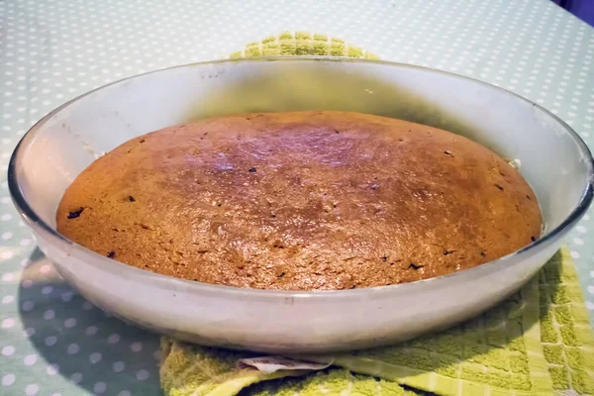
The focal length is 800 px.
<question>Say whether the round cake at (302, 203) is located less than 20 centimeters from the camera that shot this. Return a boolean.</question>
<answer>False</answer>
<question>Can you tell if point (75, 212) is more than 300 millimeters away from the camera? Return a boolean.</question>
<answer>True</answer>
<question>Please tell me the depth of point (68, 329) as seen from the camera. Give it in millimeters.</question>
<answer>Point (68, 329) sits about 383 millimeters away.</answer>
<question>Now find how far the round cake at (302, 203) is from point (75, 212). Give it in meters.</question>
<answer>Looks like 0.116 meters.</answer>
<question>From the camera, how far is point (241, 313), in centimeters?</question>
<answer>32.9 centimeters from the camera.</answer>
